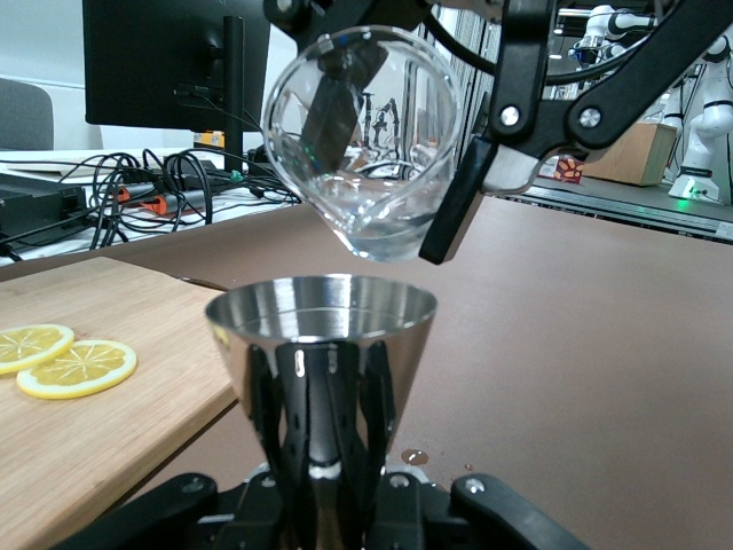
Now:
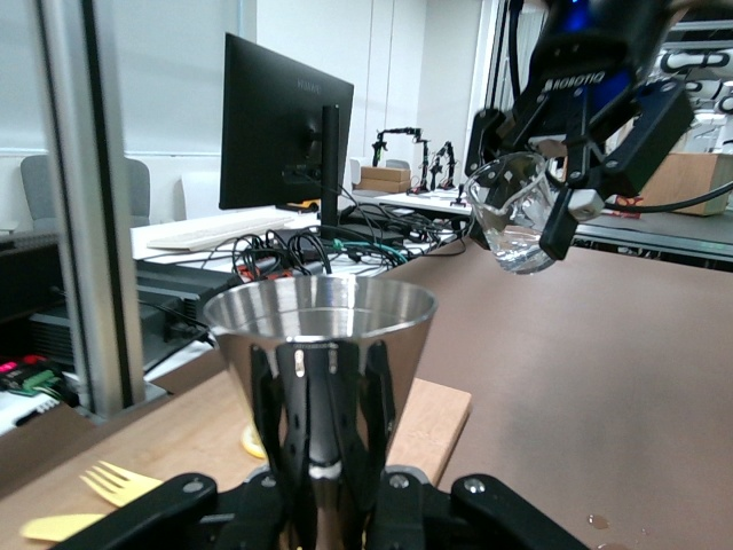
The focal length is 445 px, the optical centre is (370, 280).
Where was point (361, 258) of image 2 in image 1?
[264, 193]
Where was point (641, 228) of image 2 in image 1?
[581, 191]
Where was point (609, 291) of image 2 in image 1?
[525, 237]
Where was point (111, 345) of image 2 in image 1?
out of view
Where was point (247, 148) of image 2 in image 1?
[122, 52]
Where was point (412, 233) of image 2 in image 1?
hidden
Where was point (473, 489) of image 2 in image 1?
on the gripper
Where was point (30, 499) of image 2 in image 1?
out of view
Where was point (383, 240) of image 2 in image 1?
hidden
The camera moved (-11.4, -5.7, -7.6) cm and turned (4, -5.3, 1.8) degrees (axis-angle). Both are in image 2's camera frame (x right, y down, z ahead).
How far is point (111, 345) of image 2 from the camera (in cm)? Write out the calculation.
In image 1: out of view, so can't triangulate
Depth ≈ 36.8 cm
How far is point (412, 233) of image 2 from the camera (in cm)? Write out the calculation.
In image 1: hidden, so can't triangulate
Depth ≈ 126.5 cm
